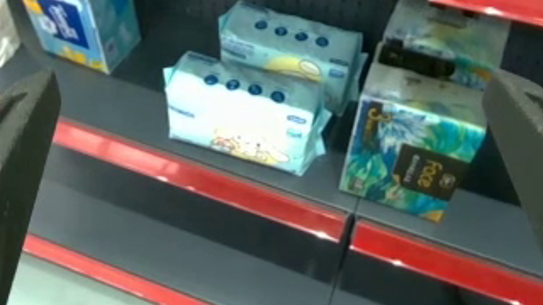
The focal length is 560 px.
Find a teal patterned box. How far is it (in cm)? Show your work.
Pixel: (421, 121)
Opposite edges: (358, 113), (474, 153)
Size in the image = sqrt((474 - 358)**2 + (153 - 113)**2) = 123 px
Real size ~ 12.6 cm
Distance from the camera = focal length * real size / size in the image = 560 * 12.6 / 123 = 57.4 cm
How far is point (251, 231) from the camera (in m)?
1.076
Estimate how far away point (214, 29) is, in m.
0.915
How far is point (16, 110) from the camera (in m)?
0.111
